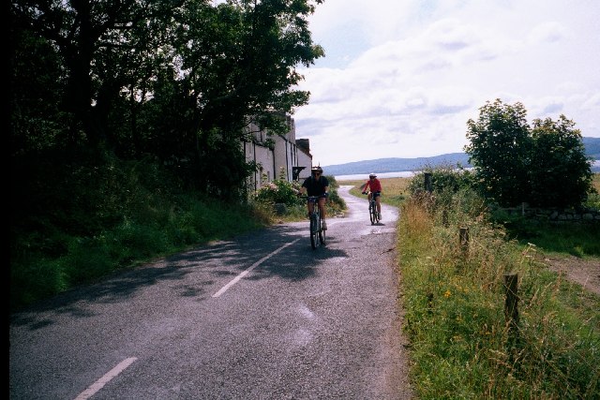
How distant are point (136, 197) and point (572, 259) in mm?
14514

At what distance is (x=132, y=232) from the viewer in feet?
38.3

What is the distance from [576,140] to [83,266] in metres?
19.9

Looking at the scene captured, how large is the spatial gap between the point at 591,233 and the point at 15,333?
19.7 meters

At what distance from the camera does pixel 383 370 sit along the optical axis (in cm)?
439

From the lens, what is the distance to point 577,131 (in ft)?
63.0

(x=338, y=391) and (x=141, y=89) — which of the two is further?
(x=141, y=89)

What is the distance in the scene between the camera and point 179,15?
18.1 m

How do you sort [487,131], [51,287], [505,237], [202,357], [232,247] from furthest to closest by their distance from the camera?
[487,131] > [505,237] > [232,247] > [51,287] > [202,357]

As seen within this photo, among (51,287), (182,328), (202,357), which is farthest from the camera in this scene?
(51,287)

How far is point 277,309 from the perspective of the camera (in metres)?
6.36

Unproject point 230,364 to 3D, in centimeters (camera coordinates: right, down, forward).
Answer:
(-73, 173, 452)

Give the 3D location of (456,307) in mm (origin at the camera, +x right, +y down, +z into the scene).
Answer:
(1904, 1315, 5254)

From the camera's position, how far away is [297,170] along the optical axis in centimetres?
5112

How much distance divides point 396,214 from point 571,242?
1037cm

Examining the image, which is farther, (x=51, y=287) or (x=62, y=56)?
(x=62, y=56)

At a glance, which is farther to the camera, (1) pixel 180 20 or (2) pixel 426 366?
(1) pixel 180 20

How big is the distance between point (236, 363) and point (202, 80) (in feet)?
60.6

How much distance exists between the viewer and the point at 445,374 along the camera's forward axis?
13.1ft

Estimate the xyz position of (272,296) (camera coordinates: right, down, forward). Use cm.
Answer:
(-45, 158, 706)

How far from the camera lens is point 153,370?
4.41 meters

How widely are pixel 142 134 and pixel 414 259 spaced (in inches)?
643

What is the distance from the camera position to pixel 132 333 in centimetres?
553
